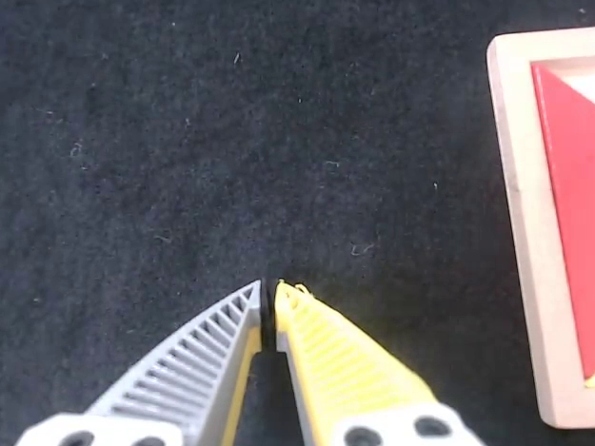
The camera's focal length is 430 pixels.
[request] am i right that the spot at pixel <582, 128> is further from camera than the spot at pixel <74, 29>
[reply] no
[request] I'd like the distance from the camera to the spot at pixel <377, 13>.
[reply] 15.6 cm
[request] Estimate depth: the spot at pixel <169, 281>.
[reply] 14.5 cm
